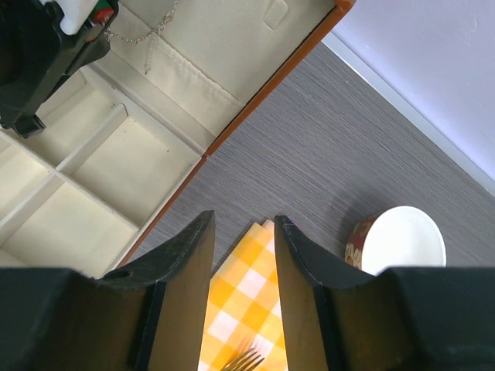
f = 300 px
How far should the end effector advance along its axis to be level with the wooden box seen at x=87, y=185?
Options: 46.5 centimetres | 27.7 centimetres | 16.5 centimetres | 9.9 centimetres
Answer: 9.9 centimetres
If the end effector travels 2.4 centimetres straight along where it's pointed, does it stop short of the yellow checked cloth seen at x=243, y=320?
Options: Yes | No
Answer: No
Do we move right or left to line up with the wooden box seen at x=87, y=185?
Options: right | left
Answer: left
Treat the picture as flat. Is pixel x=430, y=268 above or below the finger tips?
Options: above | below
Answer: below
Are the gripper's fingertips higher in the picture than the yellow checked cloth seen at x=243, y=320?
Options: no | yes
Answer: yes
